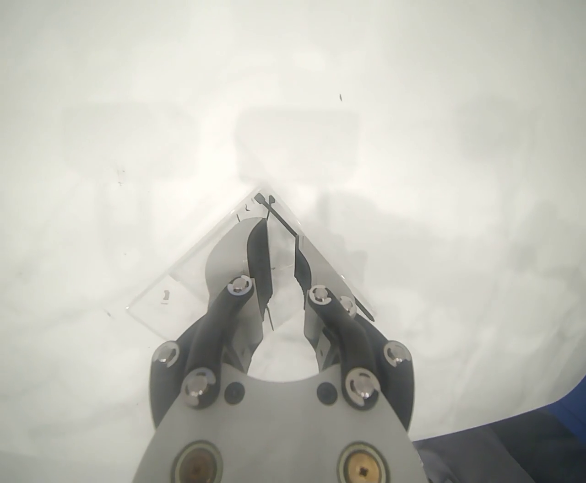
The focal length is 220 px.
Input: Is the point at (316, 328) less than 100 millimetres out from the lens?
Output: yes
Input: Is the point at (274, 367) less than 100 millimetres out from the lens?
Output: no
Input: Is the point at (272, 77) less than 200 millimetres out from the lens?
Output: yes
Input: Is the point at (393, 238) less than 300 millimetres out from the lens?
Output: yes
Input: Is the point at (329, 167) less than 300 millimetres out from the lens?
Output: yes
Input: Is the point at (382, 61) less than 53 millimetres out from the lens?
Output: no
